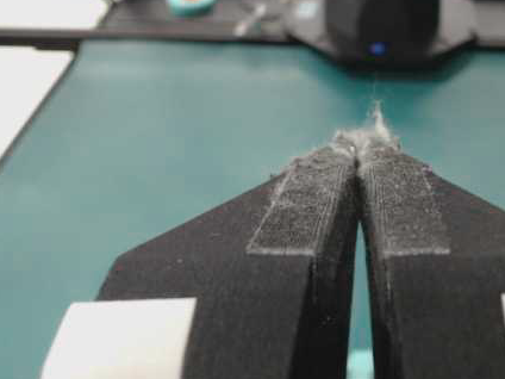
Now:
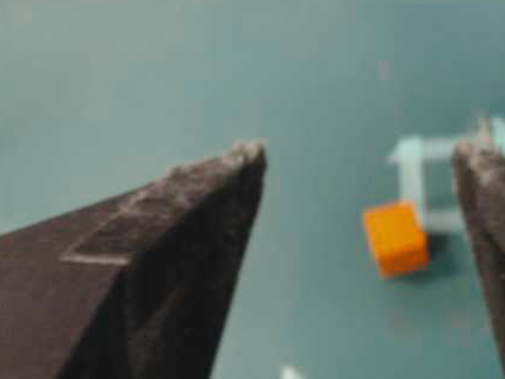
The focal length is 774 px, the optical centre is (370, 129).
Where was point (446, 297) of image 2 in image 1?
out of view
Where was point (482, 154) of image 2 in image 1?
moved
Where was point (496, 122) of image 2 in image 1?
hidden
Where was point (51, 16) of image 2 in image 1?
[56, 197]
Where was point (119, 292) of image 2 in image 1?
on the gripper
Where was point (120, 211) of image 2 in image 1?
on the gripper
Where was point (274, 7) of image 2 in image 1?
hidden
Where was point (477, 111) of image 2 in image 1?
hidden
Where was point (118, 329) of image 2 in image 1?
on the gripper
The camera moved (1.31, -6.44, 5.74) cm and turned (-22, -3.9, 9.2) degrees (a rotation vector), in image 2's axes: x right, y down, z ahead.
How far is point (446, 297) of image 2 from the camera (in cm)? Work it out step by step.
In image 1: out of view, so can't triangulate
Estimated depth ≈ 38.1 cm
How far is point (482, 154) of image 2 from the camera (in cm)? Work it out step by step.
In image 1: it moved, so can't triangulate
Estimated depth ≈ 13.8 cm
